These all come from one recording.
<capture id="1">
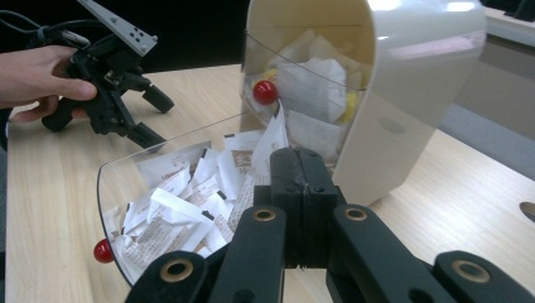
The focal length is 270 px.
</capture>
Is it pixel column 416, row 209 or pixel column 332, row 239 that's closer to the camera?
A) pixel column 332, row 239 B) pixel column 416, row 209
A
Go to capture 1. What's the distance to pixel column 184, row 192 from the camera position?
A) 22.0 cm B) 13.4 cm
A
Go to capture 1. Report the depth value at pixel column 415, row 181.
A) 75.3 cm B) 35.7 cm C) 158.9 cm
B
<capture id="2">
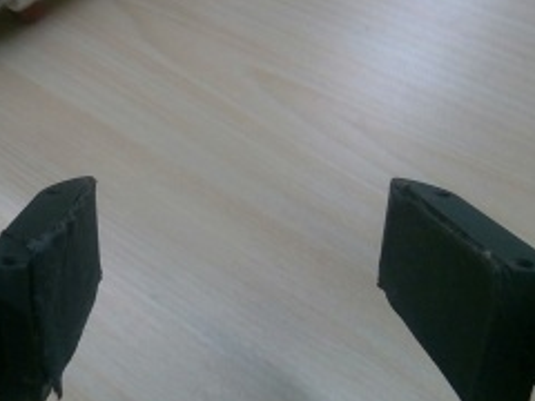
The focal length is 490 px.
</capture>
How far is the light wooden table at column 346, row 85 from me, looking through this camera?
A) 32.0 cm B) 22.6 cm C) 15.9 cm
B
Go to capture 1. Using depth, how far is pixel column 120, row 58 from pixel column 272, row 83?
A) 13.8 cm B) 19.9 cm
B
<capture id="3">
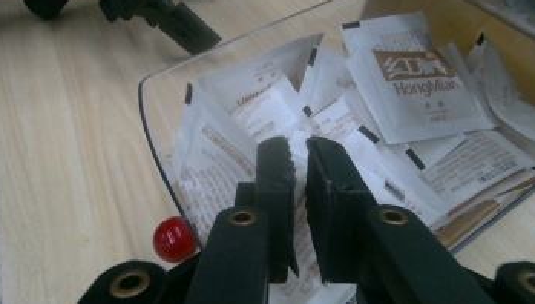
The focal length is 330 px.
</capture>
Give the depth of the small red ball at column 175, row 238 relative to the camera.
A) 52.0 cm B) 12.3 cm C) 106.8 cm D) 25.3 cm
B
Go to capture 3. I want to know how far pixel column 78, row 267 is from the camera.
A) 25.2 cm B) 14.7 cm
B
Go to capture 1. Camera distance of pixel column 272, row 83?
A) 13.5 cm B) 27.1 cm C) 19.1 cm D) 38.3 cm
C
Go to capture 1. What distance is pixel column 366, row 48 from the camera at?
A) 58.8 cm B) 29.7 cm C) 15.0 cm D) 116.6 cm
B
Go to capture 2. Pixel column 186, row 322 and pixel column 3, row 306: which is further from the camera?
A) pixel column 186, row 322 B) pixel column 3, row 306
A
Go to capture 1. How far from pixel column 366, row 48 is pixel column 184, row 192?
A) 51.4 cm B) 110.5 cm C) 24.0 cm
C
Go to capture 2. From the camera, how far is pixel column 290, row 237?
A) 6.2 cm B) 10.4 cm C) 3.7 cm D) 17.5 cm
D
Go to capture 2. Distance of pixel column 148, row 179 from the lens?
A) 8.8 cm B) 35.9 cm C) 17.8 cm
C
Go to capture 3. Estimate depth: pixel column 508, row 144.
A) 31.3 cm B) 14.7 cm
B
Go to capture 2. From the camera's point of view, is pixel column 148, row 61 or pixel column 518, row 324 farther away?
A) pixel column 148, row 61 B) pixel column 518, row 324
A
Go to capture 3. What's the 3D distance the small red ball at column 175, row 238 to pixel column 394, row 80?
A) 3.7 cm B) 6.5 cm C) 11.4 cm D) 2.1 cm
C
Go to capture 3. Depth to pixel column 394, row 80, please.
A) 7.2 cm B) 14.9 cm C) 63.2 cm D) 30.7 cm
B
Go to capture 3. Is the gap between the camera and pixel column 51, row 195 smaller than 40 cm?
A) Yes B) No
A
